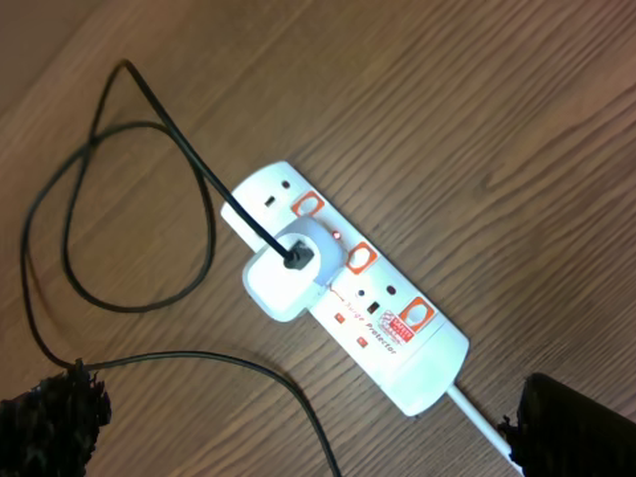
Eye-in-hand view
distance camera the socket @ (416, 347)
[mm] I'd say 285 mm.
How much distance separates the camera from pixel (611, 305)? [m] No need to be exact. That's 0.28 m.
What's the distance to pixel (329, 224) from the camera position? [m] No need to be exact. 0.31 m or so.
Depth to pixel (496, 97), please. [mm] I'd estimate 311 mm.
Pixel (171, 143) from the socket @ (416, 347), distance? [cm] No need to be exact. I'd say 26 cm.
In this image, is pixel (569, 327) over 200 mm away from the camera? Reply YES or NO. YES.
